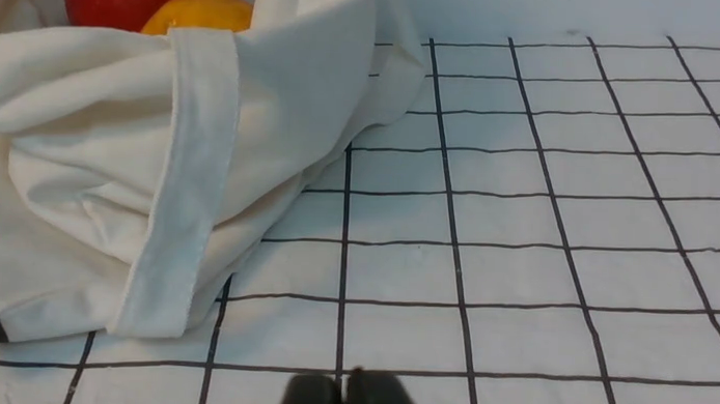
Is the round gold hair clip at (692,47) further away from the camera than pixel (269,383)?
no round gold hair clip visible
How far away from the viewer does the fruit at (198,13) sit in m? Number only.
0.455
